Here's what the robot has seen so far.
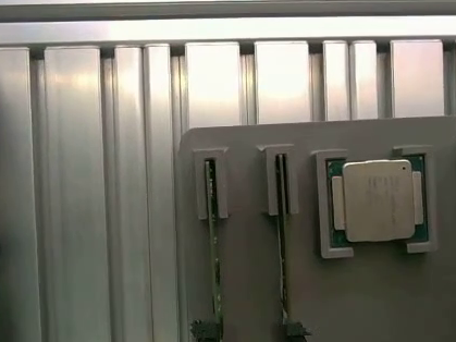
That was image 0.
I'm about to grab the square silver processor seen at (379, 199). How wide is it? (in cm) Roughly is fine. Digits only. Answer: 4
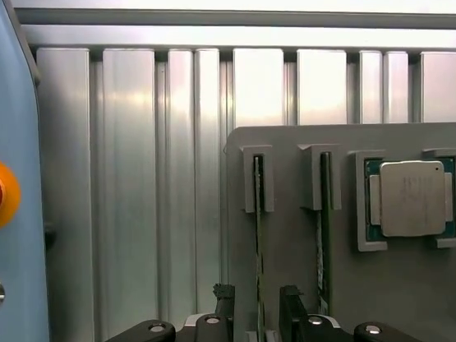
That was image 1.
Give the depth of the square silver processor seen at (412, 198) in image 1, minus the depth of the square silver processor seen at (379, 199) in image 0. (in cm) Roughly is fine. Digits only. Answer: -5
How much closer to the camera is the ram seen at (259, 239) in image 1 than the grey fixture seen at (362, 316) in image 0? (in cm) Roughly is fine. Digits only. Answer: 7
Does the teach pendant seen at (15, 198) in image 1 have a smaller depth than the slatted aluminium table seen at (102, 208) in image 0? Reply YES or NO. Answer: YES
